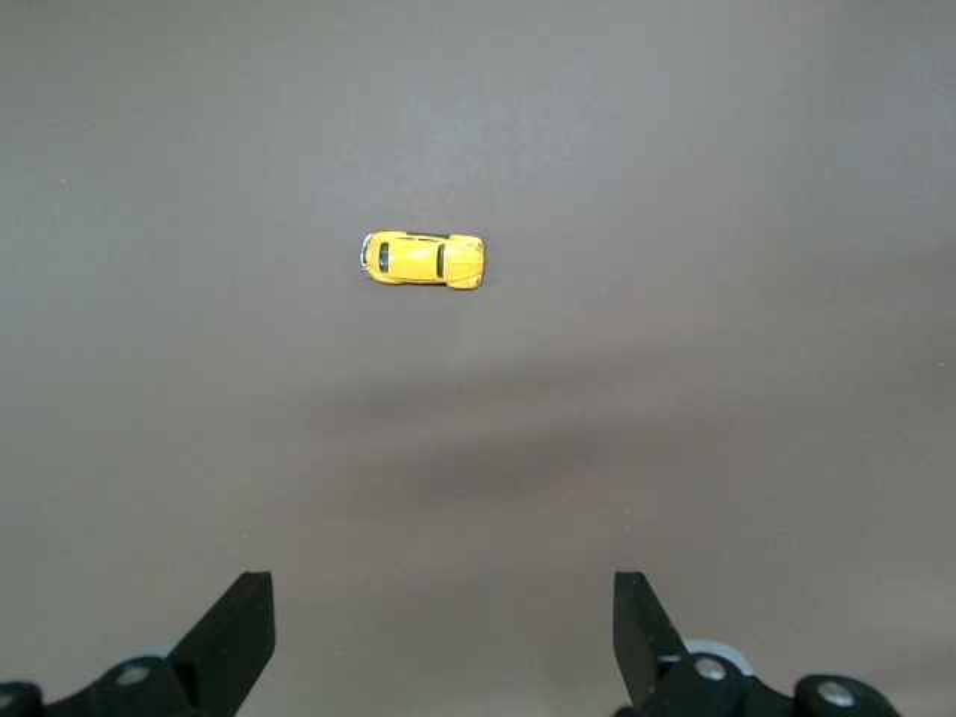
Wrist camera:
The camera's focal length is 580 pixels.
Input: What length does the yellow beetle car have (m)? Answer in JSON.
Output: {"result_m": 0.108}
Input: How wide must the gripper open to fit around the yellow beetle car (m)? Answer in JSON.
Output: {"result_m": 0.043}
